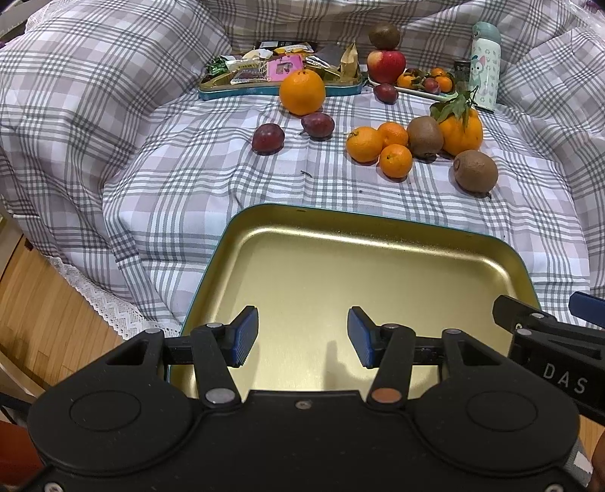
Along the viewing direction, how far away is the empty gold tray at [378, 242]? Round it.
Its depth is about 11 in.

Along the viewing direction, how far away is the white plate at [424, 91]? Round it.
Its depth is about 17 in.

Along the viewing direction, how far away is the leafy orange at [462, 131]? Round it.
Its depth is about 12 in.

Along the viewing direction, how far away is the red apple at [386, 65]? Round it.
Its depth is about 17 in.

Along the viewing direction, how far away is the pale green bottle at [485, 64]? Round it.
Its depth is about 15 in.

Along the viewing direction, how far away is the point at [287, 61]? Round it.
Its depth is about 17 in.

